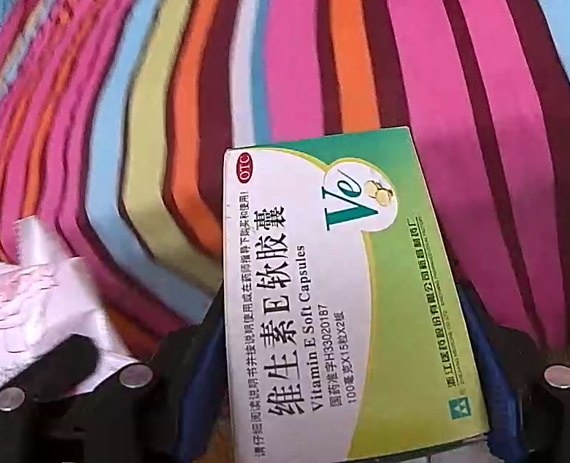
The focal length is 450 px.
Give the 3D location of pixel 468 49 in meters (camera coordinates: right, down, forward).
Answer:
(0.074, -0.074, 0.161)

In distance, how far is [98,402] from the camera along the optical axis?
0.247 feet

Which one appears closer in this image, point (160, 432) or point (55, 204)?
point (160, 432)

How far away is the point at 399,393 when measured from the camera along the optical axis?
0.083 m

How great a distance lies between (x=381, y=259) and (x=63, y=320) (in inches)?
5.19

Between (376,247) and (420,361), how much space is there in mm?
29

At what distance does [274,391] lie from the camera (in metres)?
0.088

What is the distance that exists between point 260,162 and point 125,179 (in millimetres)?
155

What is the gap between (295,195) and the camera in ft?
0.367

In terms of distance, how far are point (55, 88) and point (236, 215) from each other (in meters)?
0.329

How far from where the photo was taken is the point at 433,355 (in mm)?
87

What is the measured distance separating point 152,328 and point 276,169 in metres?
0.273

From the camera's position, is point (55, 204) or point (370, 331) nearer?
point (370, 331)

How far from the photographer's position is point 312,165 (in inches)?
4.58

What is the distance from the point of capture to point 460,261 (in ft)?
0.683

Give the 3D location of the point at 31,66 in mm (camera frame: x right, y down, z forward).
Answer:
(-292, -171, 421)

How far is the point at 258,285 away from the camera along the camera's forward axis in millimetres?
101

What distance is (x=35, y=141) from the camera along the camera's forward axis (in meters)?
0.328

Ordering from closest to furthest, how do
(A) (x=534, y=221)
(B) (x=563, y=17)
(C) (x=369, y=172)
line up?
(C) (x=369, y=172), (B) (x=563, y=17), (A) (x=534, y=221)

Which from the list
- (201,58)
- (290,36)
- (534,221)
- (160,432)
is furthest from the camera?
(201,58)

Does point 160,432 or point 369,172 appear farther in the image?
point 369,172

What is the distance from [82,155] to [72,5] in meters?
0.284

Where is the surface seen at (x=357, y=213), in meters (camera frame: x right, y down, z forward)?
(0.018, -0.004, 0.107)
